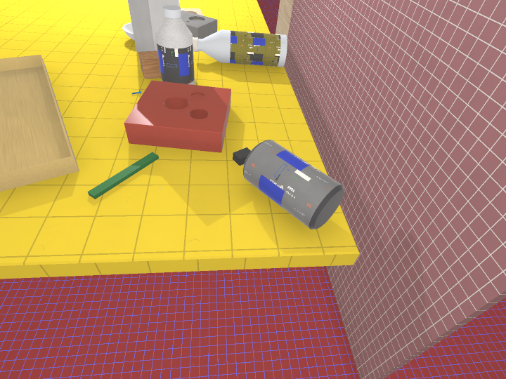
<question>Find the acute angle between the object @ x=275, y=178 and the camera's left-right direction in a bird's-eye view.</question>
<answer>~45 degrees</answer>
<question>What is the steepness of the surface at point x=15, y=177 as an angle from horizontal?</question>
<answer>~90 degrees</answer>
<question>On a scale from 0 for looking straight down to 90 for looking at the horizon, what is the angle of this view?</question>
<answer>~46 degrees</answer>
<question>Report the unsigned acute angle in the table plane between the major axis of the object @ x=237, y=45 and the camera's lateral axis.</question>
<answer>~3 degrees</answer>
